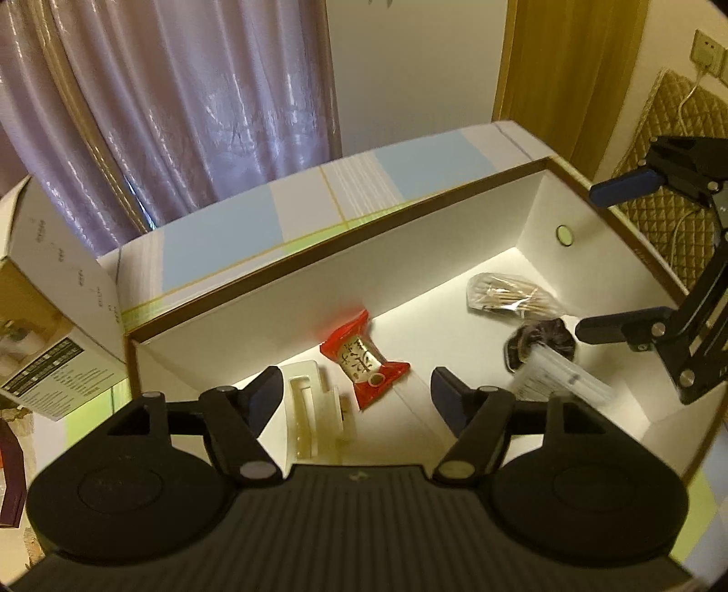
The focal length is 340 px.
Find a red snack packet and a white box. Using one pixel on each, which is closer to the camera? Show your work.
Red snack packet: pixel (347, 346), depth: about 25.1 cm
White box: pixel (74, 305), depth: about 20.6 cm
Comparison: 20.6 < 25.1
Closer: white box
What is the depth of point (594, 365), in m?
0.25
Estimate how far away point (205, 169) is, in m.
1.21
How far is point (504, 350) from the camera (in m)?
0.27
